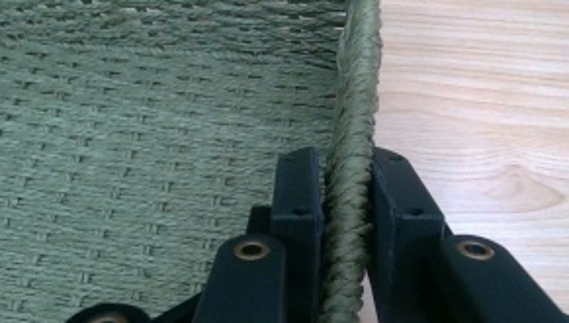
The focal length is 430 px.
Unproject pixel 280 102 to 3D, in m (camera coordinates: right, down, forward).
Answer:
(-0.002, -0.031, 0.228)

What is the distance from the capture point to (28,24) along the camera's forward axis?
0.25m

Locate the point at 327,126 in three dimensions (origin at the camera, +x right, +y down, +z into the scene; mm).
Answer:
(22, -18, 217)

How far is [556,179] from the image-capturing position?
8.18 inches

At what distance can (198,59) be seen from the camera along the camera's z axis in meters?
0.24

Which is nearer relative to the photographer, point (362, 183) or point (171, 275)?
point (362, 183)

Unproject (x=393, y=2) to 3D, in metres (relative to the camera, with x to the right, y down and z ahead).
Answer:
(0.071, -0.102, 0.273)

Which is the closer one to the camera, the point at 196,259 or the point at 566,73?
the point at 196,259

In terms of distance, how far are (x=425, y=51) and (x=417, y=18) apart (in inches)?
1.12

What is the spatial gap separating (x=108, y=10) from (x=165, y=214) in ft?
0.38

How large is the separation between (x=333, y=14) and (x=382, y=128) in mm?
63

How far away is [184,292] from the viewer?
0.18 metres

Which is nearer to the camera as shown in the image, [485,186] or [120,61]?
[485,186]

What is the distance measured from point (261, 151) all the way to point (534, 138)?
0.14 metres

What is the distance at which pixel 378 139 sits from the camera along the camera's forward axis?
22.2 centimetres

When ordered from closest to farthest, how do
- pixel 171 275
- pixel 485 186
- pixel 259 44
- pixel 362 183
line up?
pixel 362 183, pixel 171 275, pixel 485 186, pixel 259 44

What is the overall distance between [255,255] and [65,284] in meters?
0.15

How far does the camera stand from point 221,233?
193 millimetres

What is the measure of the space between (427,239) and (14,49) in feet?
0.89

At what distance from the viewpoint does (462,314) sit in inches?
2.33

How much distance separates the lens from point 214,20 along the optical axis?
22.4cm

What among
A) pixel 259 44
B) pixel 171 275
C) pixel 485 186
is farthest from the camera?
pixel 259 44

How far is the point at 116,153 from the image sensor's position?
21.6 cm
